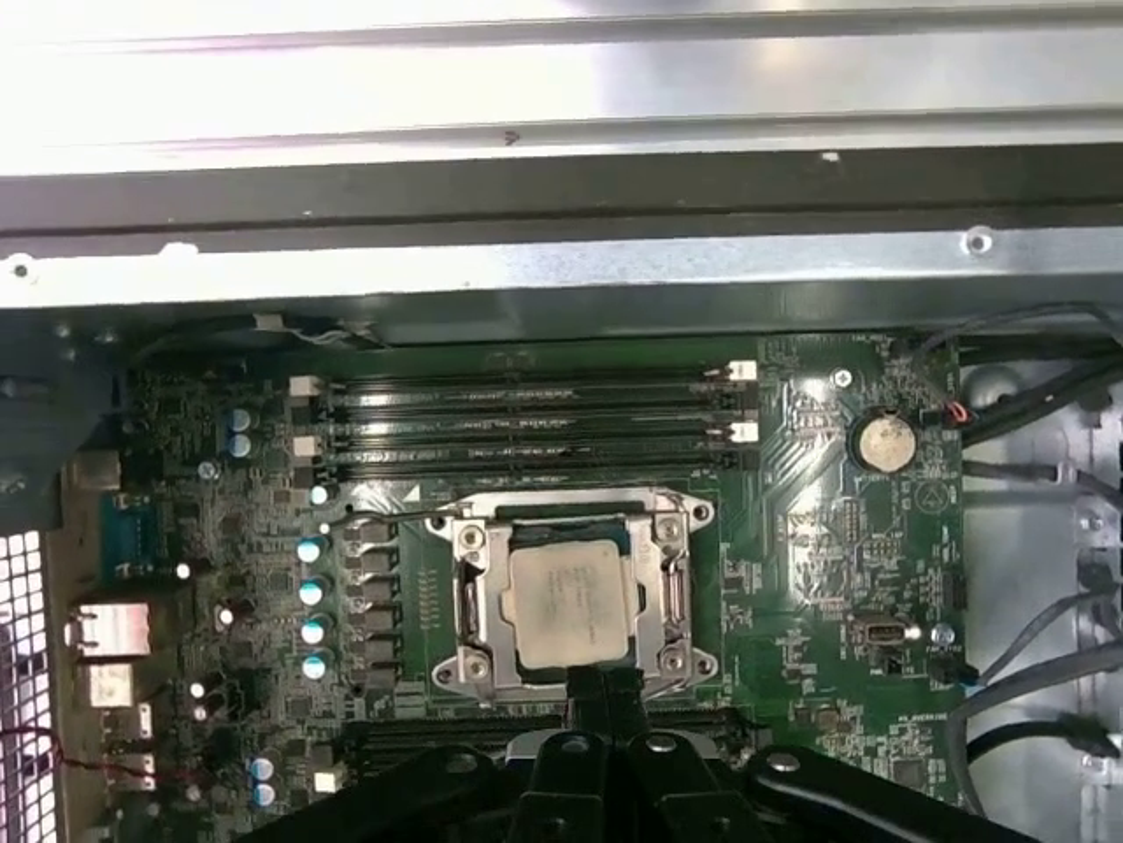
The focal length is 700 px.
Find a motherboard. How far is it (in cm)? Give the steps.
Position in the image: (364, 548)
Edges: (84, 601), (963, 573)
Apparent size = sqrt((963 - 84)^2 + (601 - 573)^2) = 879 px
Physical size ≈ 30.2 cm
Depth = focal length * physical size / apparent size = 700 * 30.2 / 879 = 24.1 cm
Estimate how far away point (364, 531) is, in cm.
24.2
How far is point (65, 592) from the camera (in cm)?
22.0
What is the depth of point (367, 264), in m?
0.100
